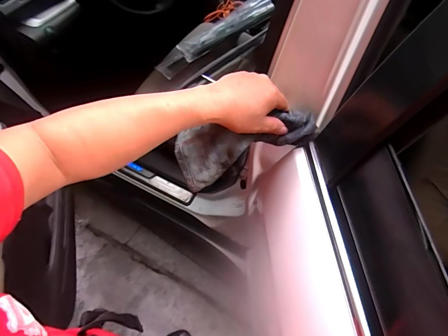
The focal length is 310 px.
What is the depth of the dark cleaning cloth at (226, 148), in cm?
48.7
